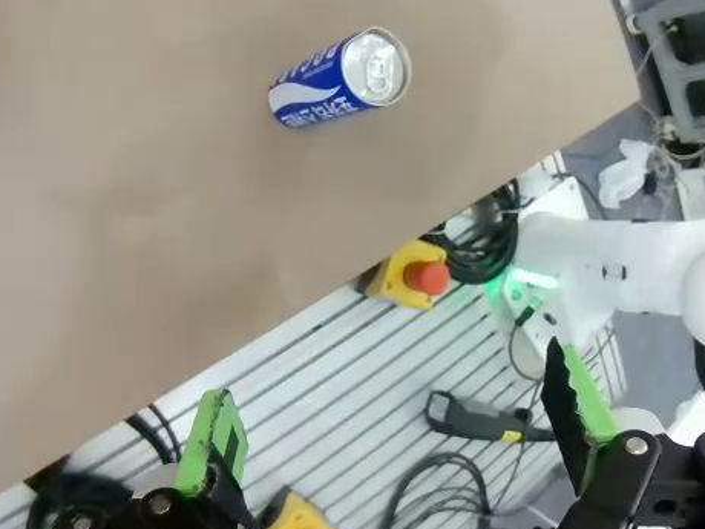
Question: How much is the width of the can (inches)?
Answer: 1.9

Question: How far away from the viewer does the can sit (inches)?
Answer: 13.5

